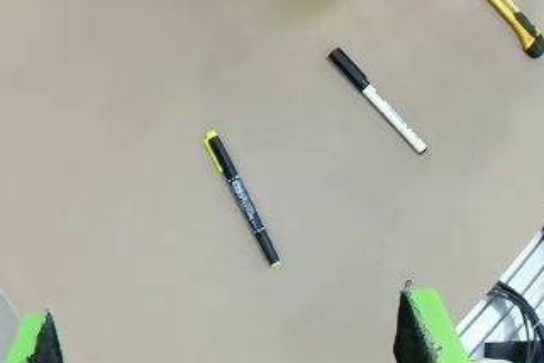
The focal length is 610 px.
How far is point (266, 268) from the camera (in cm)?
53.1
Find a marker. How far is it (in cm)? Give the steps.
Location: (338, 56)
Edge pixels: (333, 50), (421, 151)
Span in the image = sqrt((421 - 333)^2 + (151 - 50)^2) = 134 px
Physical span: about 13.5 cm
Distance = focal length * physical span / span in the image = 610 * 13.5 / 134 = 61.5 cm
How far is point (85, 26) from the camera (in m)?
0.583
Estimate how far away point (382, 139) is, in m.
0.588
